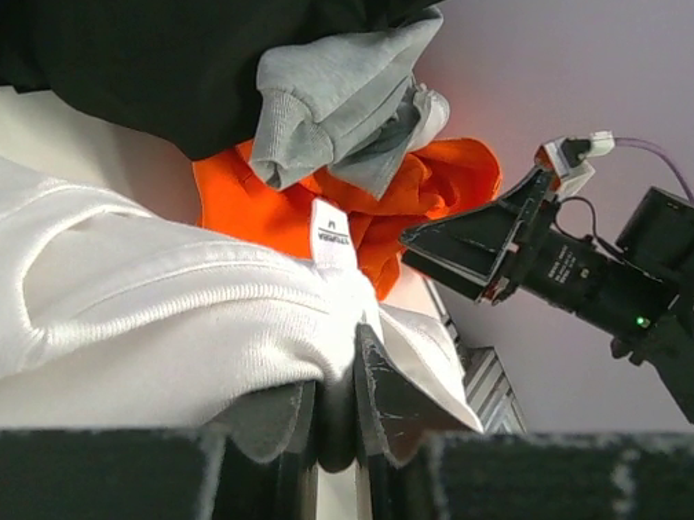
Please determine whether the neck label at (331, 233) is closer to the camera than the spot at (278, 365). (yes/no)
no
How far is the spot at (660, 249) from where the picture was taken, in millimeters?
Estimated at 389 mm.
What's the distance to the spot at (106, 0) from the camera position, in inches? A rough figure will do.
13 in.
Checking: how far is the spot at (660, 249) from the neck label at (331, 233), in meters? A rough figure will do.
They're about 0.33 m apart.
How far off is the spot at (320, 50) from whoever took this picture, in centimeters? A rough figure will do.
Its depth is about 40 cm.
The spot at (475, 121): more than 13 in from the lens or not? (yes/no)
yes
